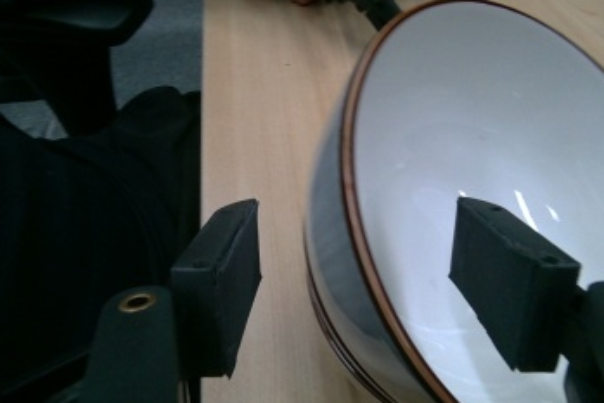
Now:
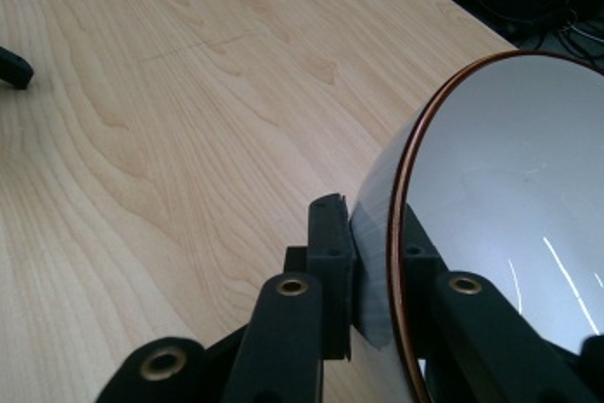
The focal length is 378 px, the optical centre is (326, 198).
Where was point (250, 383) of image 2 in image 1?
on the gripper
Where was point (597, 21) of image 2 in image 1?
out of view
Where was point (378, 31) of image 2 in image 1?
out of view
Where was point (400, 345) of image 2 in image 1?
on the gripper
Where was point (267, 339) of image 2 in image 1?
on the gripper
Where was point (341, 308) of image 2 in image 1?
on the gripper
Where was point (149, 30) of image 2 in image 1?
out of view
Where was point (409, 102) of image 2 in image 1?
out of view
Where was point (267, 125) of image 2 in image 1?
out of view
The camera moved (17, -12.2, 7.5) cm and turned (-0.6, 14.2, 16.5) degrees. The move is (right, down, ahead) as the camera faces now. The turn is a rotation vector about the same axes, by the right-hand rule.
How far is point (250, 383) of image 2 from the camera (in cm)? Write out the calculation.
Same point in image 1: it moves with the camera, so can't triangulate
Depth ≈ 4.9 cm
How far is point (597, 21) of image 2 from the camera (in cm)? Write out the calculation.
Same point in image 1: out of view, so can't triangulate
Depth ≈ 181.4 cm
